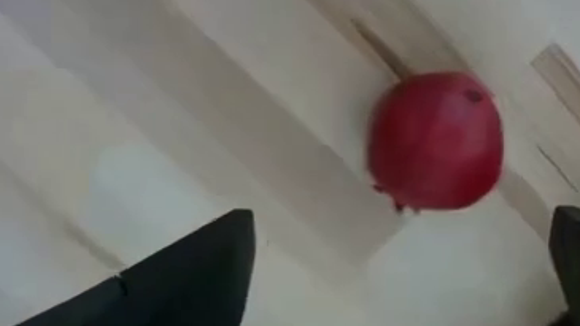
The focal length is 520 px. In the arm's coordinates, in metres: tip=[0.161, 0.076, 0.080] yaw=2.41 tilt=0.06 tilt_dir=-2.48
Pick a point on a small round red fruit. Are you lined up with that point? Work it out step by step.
Small round red fruit: at (436, 139)
Going straight down, the gripper lands at: (396, 148)
Error right in the picture ≈ 0.012 m
Error up in the picture ≈ 0.004 m
Picture right, in the arm's axes = (cos(yaw), sin(yaw)) = (cos(2.41), sin(2.41)) = (-0.744, 0.668)
Picture up, in the arm's axes = (-sin(yaw), cos(yaw)) = (-0.668, -0.744)
Move = error right * picture right + error up * picture up = 0.012 * (-0.744, 0.668) + 0.004 * (-0.668, -0.744) = (-0.012, 0.005) m
Goal = tip + move = (0.161, 0.076) + (-0.012, 0.005) = (0.149, 0.081) m
Length of the move = sqrt((-0.012)^2 + 0.005^2) = 0.013 m
Lined up (within 0.02 m)? 0.013 < 0.02, so yes
